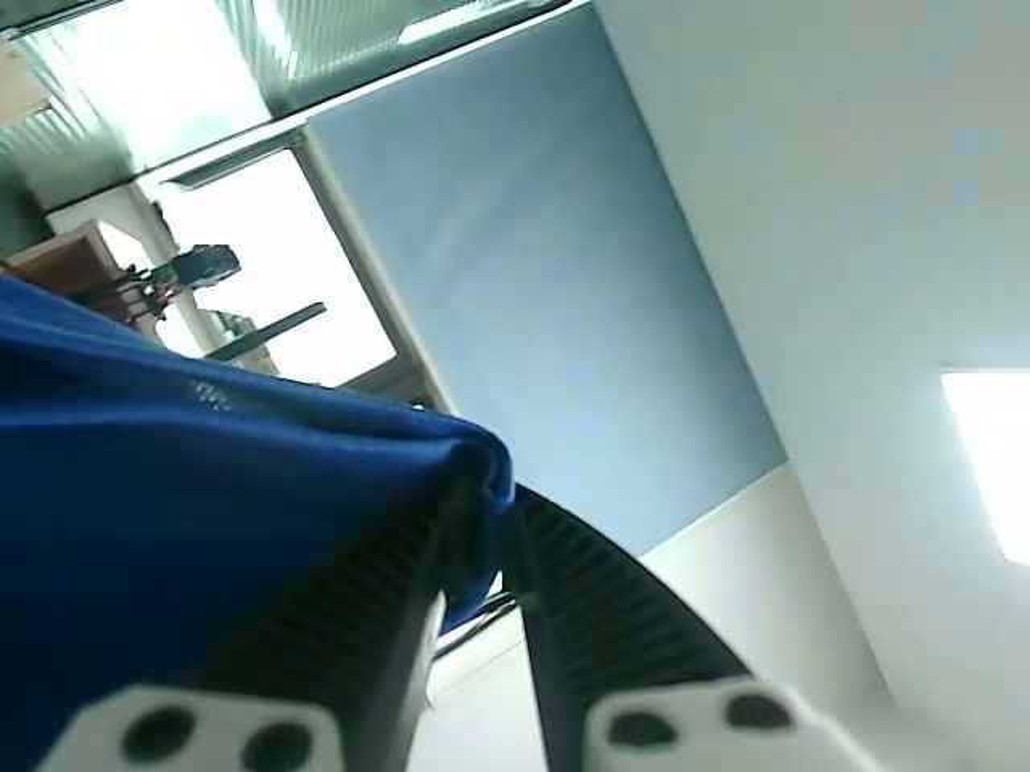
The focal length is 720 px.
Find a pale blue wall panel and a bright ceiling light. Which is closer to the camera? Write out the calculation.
Pale blue wall panel: pixel (546, 274), depth ≈ 255.9 cm
Bright ceiling light: pixel (988, 460), depth ≈ 173.4 cm
Compare the depths: 173.4 < 255.9
Closer to the camera: bright ceiling light
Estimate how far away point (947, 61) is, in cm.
142.4
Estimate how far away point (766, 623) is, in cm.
277.7
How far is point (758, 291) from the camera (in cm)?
236.7
